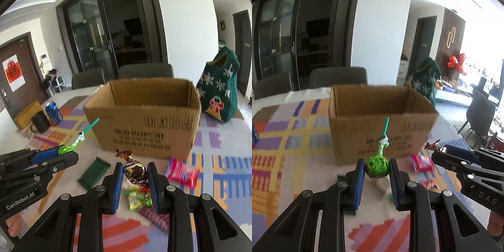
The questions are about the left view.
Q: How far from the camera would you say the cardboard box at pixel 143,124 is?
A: 8.4 inches
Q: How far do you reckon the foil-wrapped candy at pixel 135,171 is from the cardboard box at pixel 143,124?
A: 4.7 inches
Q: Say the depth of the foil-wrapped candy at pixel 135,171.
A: 4.1 inches
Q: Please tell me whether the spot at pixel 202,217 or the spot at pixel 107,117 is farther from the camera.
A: The spot at pixel 107,117
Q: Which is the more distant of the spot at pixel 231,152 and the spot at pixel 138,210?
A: The spot at pixel 231,152
